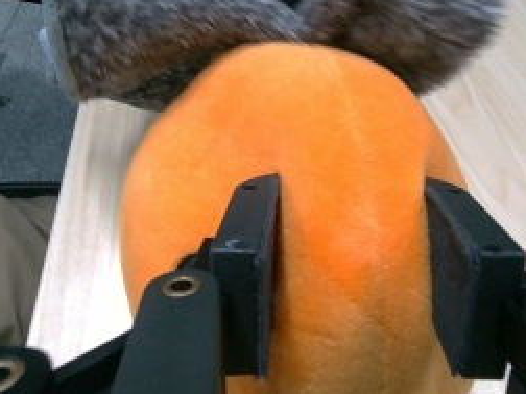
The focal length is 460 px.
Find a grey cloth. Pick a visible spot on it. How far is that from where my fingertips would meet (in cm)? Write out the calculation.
Where the fingertips would meet: at (338, 205), depth ≈ 11.2 cm
Grey cloth: at (153, 7), depth ≈ 14.2 cm
Ahead = object depth − fingertip depth = 14.2 − 11.2 = 3.0 cm
Right of the fingertips ≈ -5.6 cm
Down from the fingertips ≈ -6.1 cm
Total distance = √(ahead² + right² + down²) = √(3.0² + (-5.6)² + (-6.1)²) = 8.8 cm
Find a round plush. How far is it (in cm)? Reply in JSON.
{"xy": [295, 111], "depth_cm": 10.1}
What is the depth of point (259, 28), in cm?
14.1
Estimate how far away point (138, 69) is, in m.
0.154
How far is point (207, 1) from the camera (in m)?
0.141
